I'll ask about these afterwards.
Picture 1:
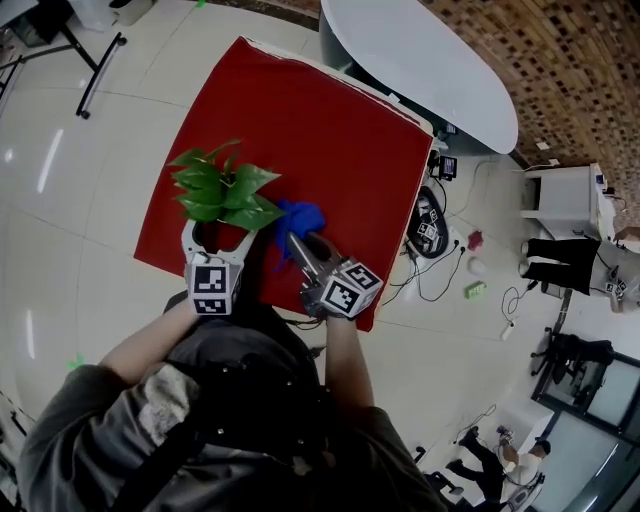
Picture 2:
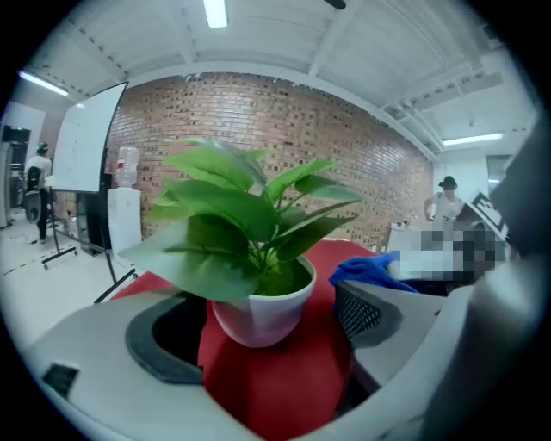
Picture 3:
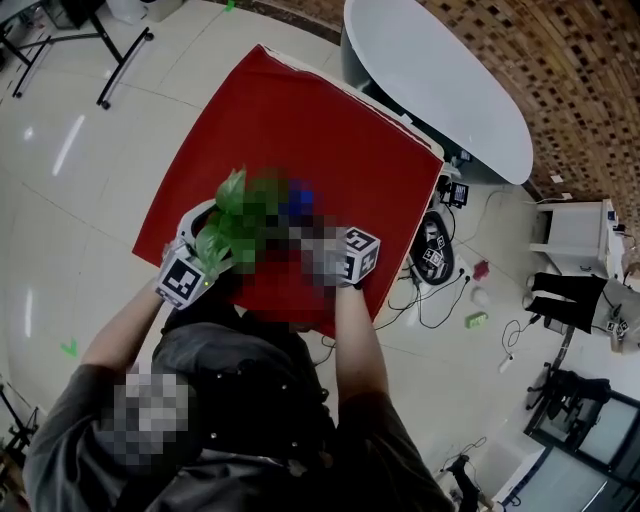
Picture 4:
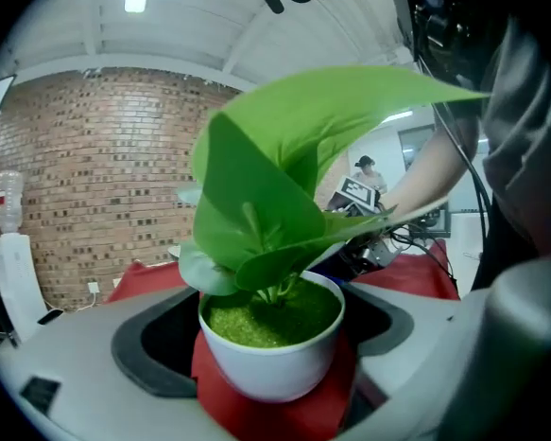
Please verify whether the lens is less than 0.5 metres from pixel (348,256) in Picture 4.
Yes.
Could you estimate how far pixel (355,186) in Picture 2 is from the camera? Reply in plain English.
Somewhere near 1.84 metres.
